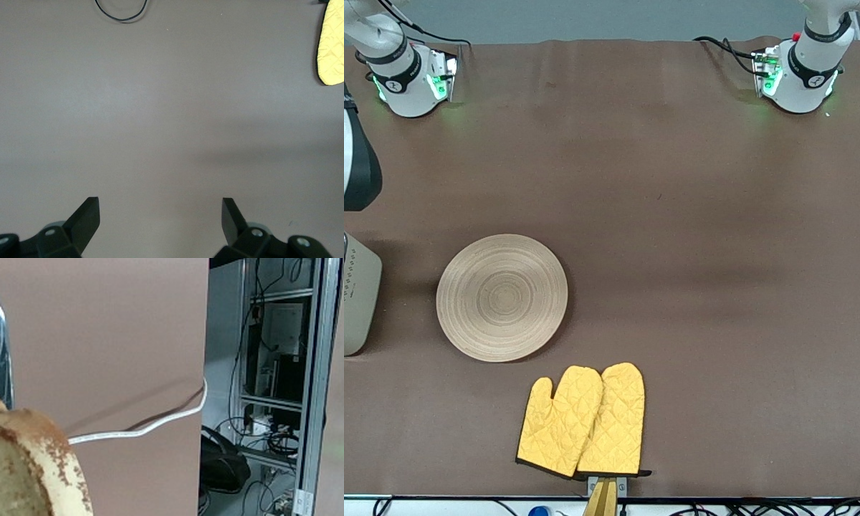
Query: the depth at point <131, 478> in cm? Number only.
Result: 69.9
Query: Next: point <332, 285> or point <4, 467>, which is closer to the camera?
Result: point <4, 467>
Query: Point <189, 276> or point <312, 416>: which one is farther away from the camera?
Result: point <312, 416>
